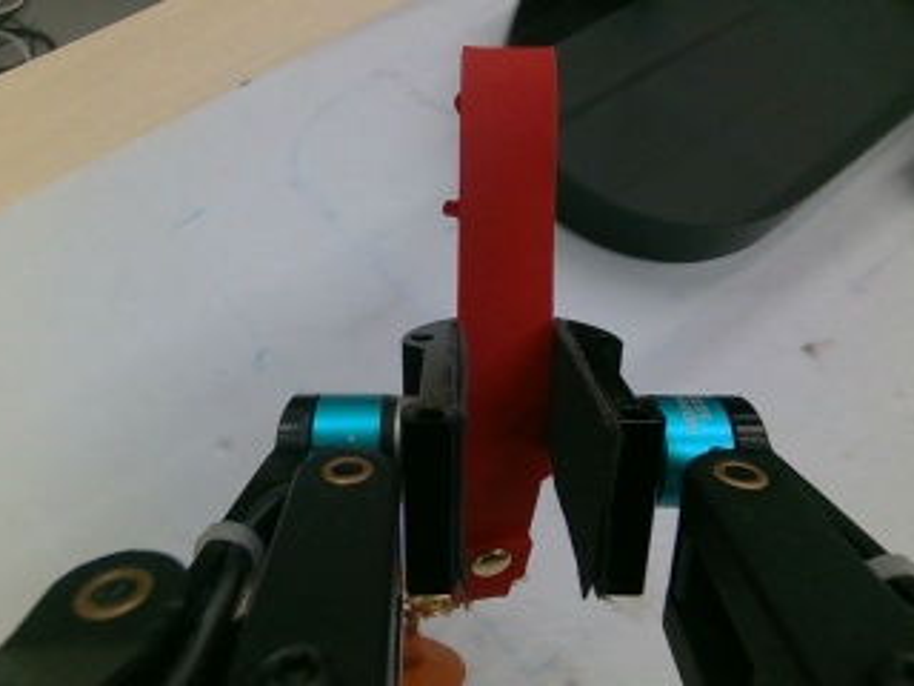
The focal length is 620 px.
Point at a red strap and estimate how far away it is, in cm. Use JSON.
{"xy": [509, 81], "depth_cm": 10.1}
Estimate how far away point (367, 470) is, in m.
0.071
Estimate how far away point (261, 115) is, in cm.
27.2
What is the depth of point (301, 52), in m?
0.311
